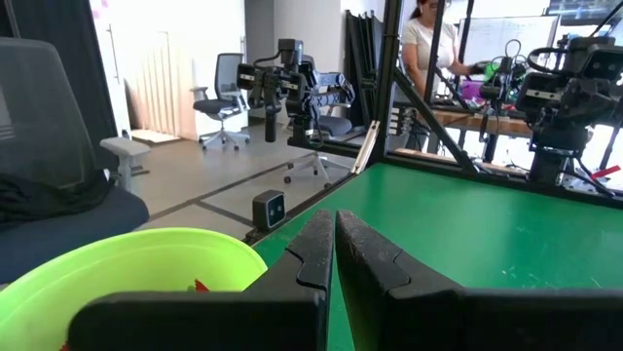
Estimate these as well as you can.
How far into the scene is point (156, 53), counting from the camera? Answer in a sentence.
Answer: Point (156, 53) is at a depth of 3.60 m.
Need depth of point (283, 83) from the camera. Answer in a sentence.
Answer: The camera sees point (283, 83) at a depth of 0.82 m.
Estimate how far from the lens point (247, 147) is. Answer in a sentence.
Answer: The distance between the lens and point (247, 147) is 3.95 m.
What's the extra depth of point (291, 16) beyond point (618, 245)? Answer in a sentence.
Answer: The distance from the camera to point (291, 16) minus the distance to point (618, 245) comes out to 3.36 m.
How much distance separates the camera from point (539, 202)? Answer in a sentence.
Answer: The camera depth at point (539, 202) is 0.60 m.
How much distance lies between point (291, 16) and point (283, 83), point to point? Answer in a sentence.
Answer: The distance from point (291, 16) to point (283, 83) is 3.42 m.
